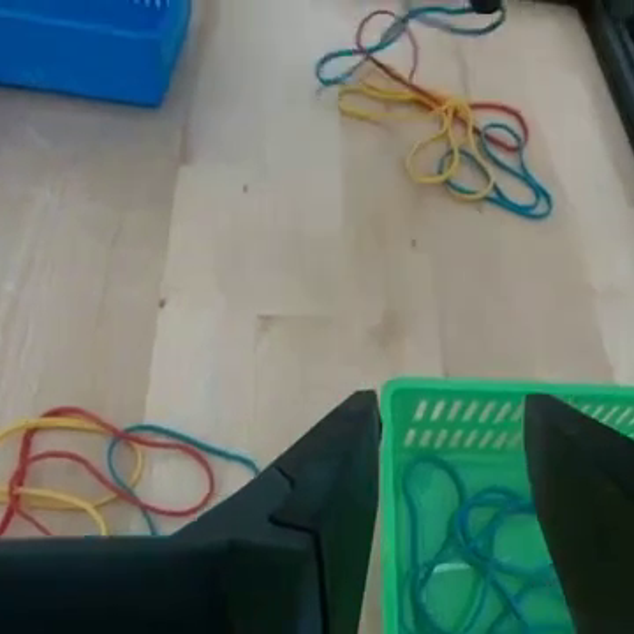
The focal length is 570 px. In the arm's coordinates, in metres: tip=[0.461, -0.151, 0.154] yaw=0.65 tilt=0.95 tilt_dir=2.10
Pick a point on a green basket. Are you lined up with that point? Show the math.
Green basket: pixel (451, 416)
Going straight down, the gripper lands at: (376, 539)
Gap right in the picture ≈ 0.033 m
Gap up in the picture ≈ 0.054 m
Picture right, in the arm's axes = (cos(yaw), sin(yaw)) = (cos(0.65), sin(0.65)) = (0.796, 0.605)
Picture up, in the arm's axes = (-sin(yaw), cos(yaw)) = (-0.605, 0.796)
Move = gap right · picture right + gap up · picture up = 0.033 · (0.796, 0.605) + 0.054 · (-0.605, 0.796) = (-0.006, 0.063) m
Goal = tip + move = (0.461, -0.151) + (-0.006, 0.063) = (0.455, -0.088) m
Distance to move = √((-0.006)² + 0.063²) = 0.063 m
Lined up (within 0.02 m)? 0.063 ≥ 0.02, so no
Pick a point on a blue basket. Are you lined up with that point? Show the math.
Blue basket: pixel (80, 46)
Going straight down, the gripper lands at: (376, 539)
Gap right in the picture ≈ -0.165 m
Gap up in the picture ≈ 0.239 m
Picture right, in the arm's axes = (cos(yaw), sin(yaw)) = (cos(0.65), sin(0.65)) = (0.796, 0.605)
Picture up, in the arm's axes = (-sin(yaw), cos(yaw)) = (-0.605, 0.796)
Move = gap right · picture right + gap up · picture up = -0.165 · (0.796, 0.605) + 0.239 · (-0.605, 0.796) = (-0.276, 0.090) m
Goal = tip + move = (0.461, -0.151) + (-0.276, 0.090) = (0.185, -0.061) m
Distance to move = √((-0.276)² + 0.090²) = 0.290 m
Lined up (within 0.02 m)? 0.290 ≥ 0.02, so no
